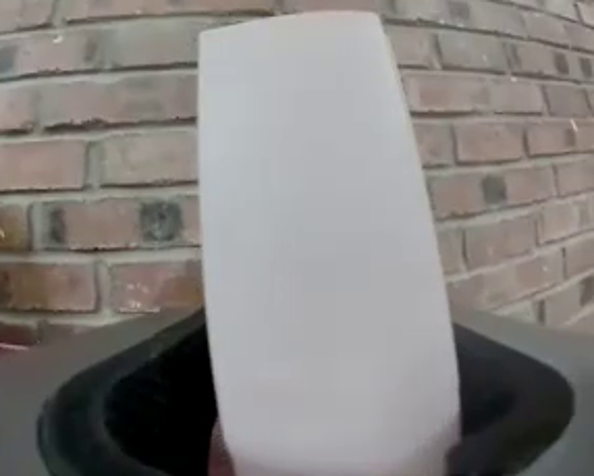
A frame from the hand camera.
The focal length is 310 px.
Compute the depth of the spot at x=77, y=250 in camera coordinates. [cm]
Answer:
~26.5 cm
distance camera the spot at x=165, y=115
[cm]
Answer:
~26.3 cm
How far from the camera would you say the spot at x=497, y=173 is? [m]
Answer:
~0.330 m
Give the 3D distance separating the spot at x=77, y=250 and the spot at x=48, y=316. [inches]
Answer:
~3.0 in
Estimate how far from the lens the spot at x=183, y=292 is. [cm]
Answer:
~28.4 cm
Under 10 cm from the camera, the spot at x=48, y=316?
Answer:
no
